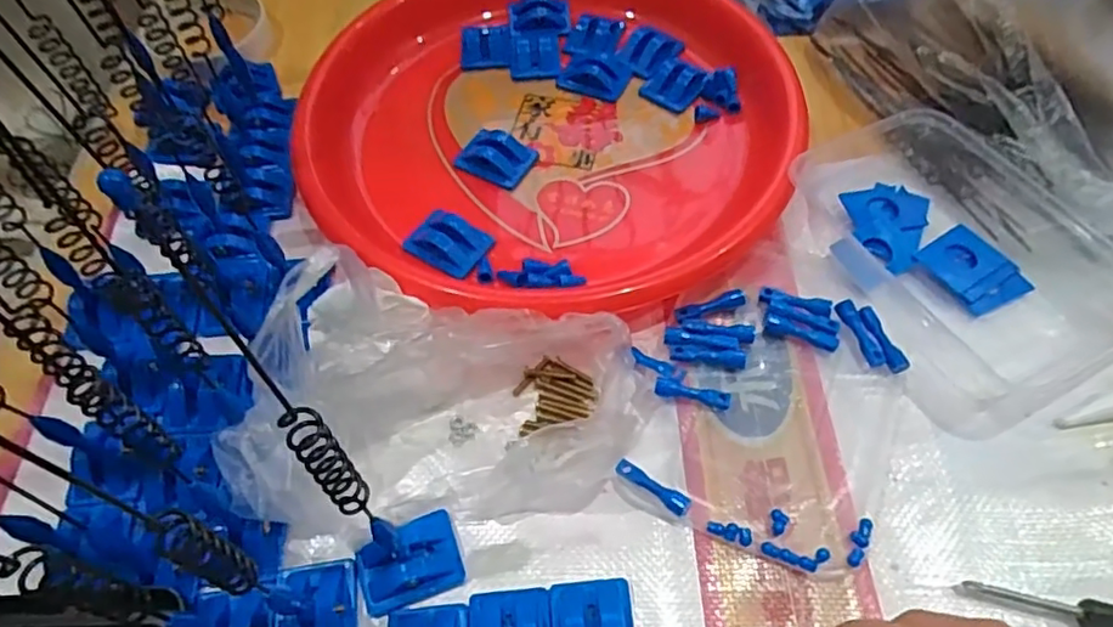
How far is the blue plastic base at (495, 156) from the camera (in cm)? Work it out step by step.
Endpoints: (468, 142), (524, 178)
True span ≈ 4.1 cm
Span in pixels = √((524 − 468)² + (178 − 142)²) = 67 px
Focal length ≈ 700 px
Depth = focal length × true span / span in pixels = 700 × 4.1 / 67 = 42.8 cm
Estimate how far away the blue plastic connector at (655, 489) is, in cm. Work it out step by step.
Endpoints: (618, 461), (688, 511)
True span ≈ 4.0 cm
Span in pixels = √((688 − 618)² + (511 − 461)²) = 86 px
Depth = focal length × true span / span in pixels = 700 × 4.0 / 86 = 32.6 cm
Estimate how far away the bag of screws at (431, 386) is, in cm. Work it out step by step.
Endpoints: (220, 433), (637, 433)
True span ≈ 18.8 cm
Span in pixels = 637 − 220 = 417 px
Depth = focal length × true span / span in pixels = 700 × 18.8 / 417 = 31.6 cm
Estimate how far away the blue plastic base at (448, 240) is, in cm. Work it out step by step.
Endpoints: (419, 225), (480, 263)
True span ≈ 4.1 cm
Span in pixels = √((480 − 419)² + (263 − 225)²) = 72 px
Depth = focal length × true span / span in pixels = 700 × 4.1 / 72 = 39.9 cm
